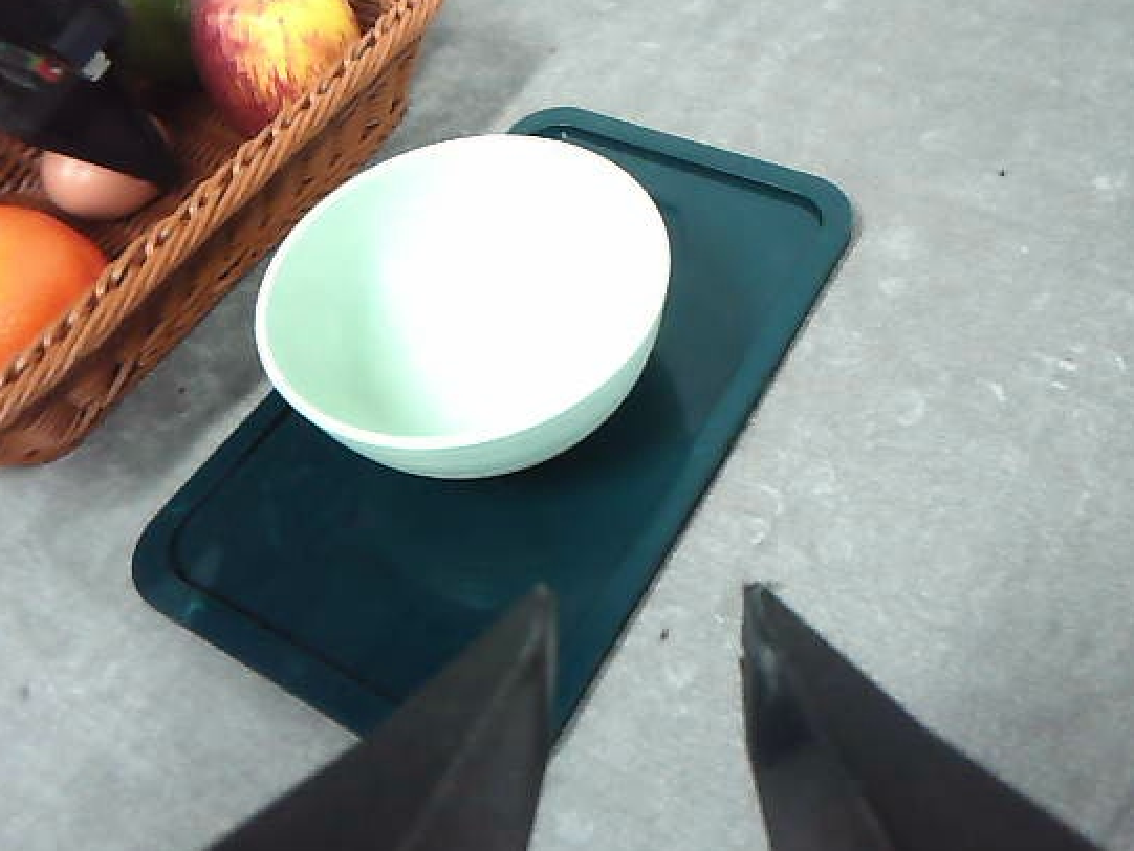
Suppose the wrist-camera picture is spun 180 degrees. Of the apple or the egg at (84, 189), which ends up closer to the image's bottom?
Answer:
the apple
Scanning the image from right to left, is the apple passed before the egg at (84, 189)?
Answer:
yes
If y coordinates were measured upward from the bottom edge of the photo, which of the egg at (84, 189) or the apple would have the larger y?
Answer:
the apple
If x were measured leftward from the right edge, which of the egg at (84, 189) and the image centre would have the higher x, the centre or the object?
Answer:
the object
If both were equally far from the lens, would the egg at (84, 189) block less of the view behind it than the bowl at (455, 311)?
Answer:
yes
With the camera turning rightward, would whatever is at the centre of the current view leave the shot later or earlier than the tray at (336, 571)?
Answer:
later
